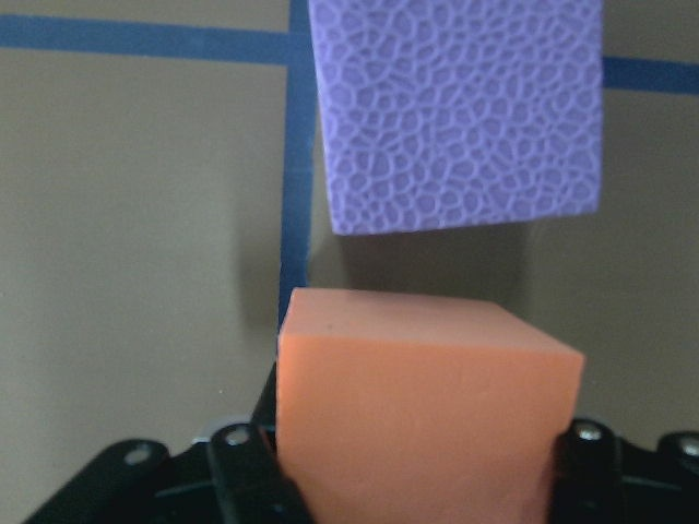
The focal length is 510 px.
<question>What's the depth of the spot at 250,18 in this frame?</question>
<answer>6.3 inches</answer>
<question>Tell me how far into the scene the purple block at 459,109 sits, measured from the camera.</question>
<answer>4.1 inches</answer>
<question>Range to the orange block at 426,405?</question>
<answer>4.4 inches</answer>
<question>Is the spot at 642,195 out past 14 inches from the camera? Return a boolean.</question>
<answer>false</answer>
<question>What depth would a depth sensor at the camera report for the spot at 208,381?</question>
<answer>7.2 inches</answer>
